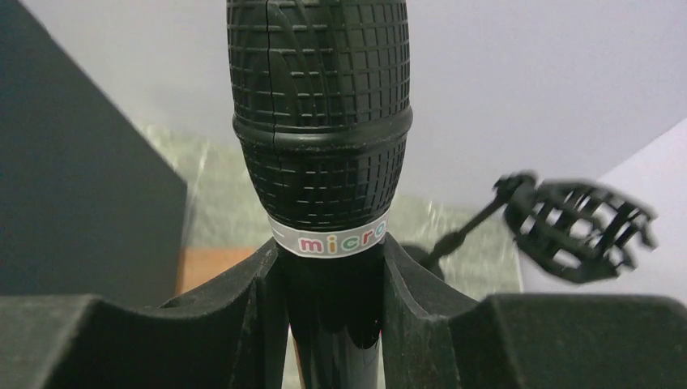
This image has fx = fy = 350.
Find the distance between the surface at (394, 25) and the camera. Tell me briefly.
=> Roughly 76 millimetres.
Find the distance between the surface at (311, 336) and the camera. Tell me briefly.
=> Roughly 118 millimetres.
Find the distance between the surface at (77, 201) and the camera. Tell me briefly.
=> Roughly 285 millimetres.
